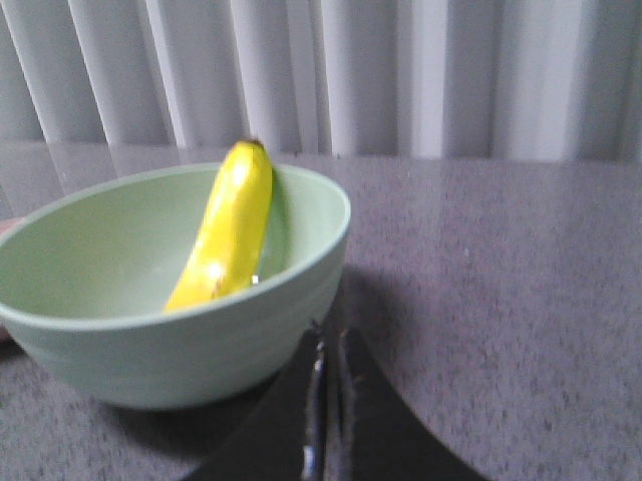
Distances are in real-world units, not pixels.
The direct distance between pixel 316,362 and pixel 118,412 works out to 0.226 metres.
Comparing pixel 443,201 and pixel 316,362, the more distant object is pixel 443,201.
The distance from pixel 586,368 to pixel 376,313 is 0.129 metres.
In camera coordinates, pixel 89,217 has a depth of 0.330 metres.
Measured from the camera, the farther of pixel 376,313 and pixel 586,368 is pixel 376,313.
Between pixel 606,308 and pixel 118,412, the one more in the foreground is pixel 118,412.
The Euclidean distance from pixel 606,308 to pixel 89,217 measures 0.348 metres.
